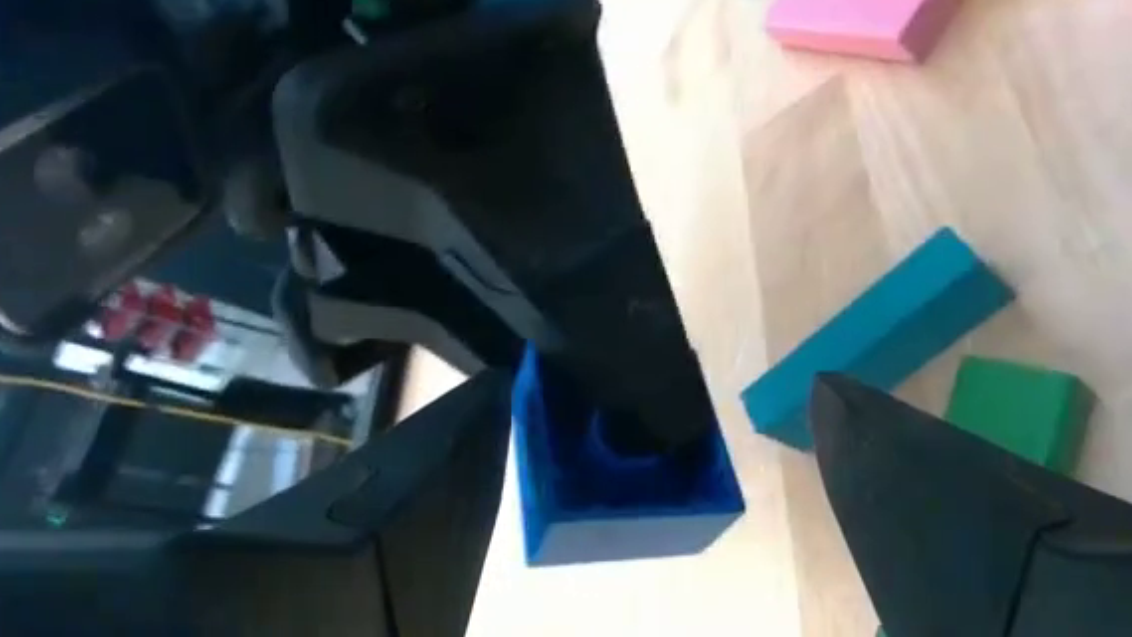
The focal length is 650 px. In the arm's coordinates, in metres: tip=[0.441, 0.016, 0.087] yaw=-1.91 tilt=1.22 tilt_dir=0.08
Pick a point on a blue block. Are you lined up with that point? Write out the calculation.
Blue block: pixel (617, 478)
Where the gripper would land if it went straight down: (671, 401)
Gap right in the picture ≈ -0.008 m
Gap up in the picture ≈ -0.012 m
Picture right, in the arm's axes = (cos(yaw), sin(yaw)) = (cos(-1.91), sin(-1.91)) = (-0.333, -0.943)
Picture up, in the arm's axes = (-sin(yaw), cos(yaw)) = (0.943, -0.333)
Move = gap right * picture right + gap up * picture up = -0.008 * (-0.333, -0.943) + (-0.012) * (0.943, -0.333) = (-0.009, 0.012) m
New position = tip + move = (0.441, 0.016) + (-0.009, 0.012) = (0.432, 0.028) m
Length of the move = sqrt((-0.009)^2 + 0.012^2) = 0.015 m
Lined up (within 0.02 m)? 0.015 < 0.02, so yes
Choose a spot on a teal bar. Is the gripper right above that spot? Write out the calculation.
Teal bar: pixel (876, 331)
Where the gripper would land if it went straight down: (671, 401)
Gap right in the picture ≈ 0.011 m
Gap up in the picture ≈ 0.041 m
Picture right, in the arm's axes = (cos(yaw), sin(yaw)) = (cos(-1.91), sin(-1.91)) = (-0.333, -0.943)
Picture up, in the arm's axes = (-sin(yaw), cos(yaw)) = (0.943, -0.333)
Move = gap right * picture right + gap up * picture up = 0.011 * (-0.333, -0.943) + 0.041 * (0.943, -0.333) = (0.035, -0.024) m
New position = tip + move = (0.441, 0.016) + (0.035, -0.024) = (0.476, -0.008) m
Length of the move = sqrt(0.035^2 + (-0.024)^2) = 0.042 m
Lined up (within 0.02 m)? 0.042 >= 0.02, so no
